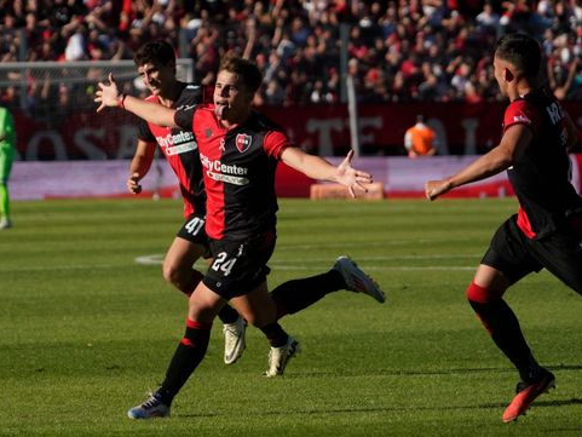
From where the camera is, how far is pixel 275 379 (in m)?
18.9

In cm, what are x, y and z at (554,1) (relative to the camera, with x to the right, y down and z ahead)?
(639, -525, 6971)

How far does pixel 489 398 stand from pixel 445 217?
31.9 meters

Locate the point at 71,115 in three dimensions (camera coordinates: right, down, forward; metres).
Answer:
(-4.89, -2.30, 64.34)

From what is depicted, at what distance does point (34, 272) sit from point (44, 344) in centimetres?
1084

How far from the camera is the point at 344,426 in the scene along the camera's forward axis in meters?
15.4

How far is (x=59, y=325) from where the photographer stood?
24.1 m

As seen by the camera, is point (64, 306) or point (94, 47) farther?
point (94, 47)

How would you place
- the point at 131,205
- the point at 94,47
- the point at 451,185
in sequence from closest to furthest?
the point at 451,185, the point at 131,205, the point at 94,47

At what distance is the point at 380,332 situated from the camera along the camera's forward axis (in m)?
23.0

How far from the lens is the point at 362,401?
1700cm

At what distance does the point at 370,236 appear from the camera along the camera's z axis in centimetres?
4196

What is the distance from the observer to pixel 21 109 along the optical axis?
63.8 metres

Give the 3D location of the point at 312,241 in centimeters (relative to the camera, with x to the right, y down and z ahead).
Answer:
(31, 32, 4044)

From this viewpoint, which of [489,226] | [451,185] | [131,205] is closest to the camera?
[451,185]

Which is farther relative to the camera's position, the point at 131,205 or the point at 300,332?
the point at 131,205

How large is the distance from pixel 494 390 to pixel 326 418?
201 centimetres

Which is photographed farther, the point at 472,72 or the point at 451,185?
the point at 472,72

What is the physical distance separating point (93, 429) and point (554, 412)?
2.71 metres

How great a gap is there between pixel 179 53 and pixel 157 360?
44427 millimetres

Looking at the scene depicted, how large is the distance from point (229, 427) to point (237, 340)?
4.42 metres

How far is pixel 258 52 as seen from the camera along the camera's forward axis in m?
65.7

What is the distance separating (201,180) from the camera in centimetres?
2085
